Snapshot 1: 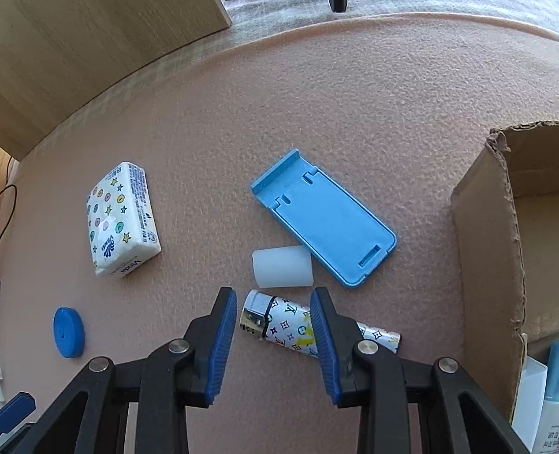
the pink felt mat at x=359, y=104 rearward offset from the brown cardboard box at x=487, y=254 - 0.076 m
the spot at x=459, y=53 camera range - 0.138 m
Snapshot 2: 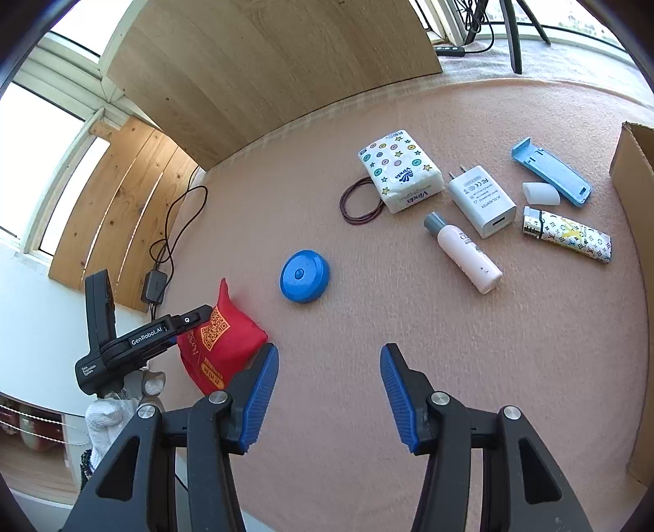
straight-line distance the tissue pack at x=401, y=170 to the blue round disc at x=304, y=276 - 0.125 m
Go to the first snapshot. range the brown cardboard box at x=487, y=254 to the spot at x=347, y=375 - 0.066 m
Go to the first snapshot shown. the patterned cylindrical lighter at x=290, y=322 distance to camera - 0.127 m
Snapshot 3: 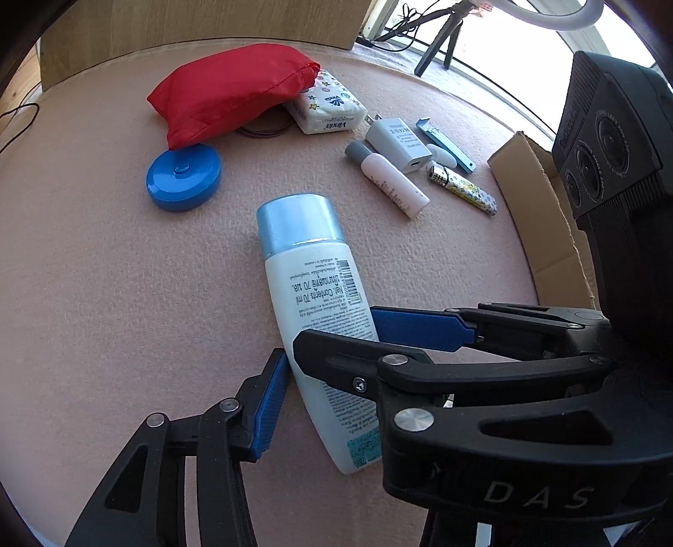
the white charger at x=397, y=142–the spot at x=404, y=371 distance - 0.176 m
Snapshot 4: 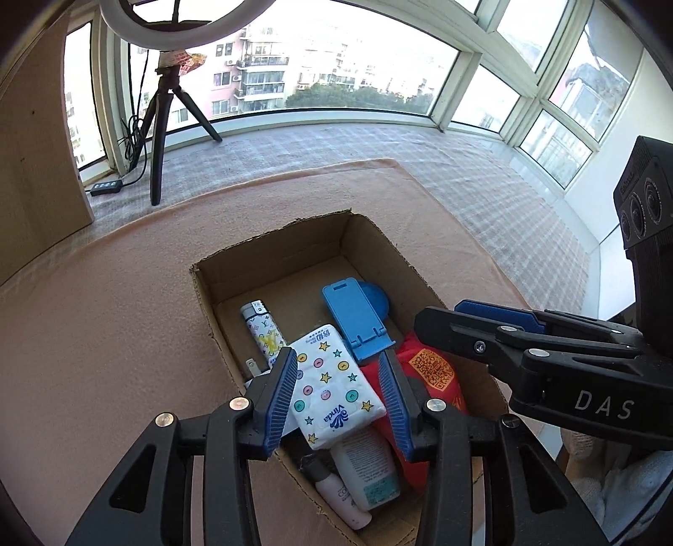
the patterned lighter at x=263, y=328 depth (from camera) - 0.211 m
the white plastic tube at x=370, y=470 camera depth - 0.150 m
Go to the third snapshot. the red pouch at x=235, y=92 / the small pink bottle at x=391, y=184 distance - 0.122 m
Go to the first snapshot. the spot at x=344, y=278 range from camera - 0.125 m
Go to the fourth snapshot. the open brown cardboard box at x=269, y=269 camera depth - 0.237 m
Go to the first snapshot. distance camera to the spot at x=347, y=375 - 0.070 m
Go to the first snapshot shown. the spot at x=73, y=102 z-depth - 0.282 m
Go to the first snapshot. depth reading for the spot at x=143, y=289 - 0.172 m
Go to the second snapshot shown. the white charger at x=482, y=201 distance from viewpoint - 0.147 m
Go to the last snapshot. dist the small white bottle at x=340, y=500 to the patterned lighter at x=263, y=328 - 0.153 m
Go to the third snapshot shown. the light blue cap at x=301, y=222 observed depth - 0.123 m
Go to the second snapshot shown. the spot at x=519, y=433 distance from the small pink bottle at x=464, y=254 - 0.123 m
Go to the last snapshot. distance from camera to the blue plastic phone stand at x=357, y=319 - 0.226 m
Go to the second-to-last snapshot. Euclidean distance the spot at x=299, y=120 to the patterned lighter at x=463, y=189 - 0.151 m
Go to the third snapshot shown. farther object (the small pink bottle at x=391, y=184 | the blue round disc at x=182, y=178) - the small pink bottle
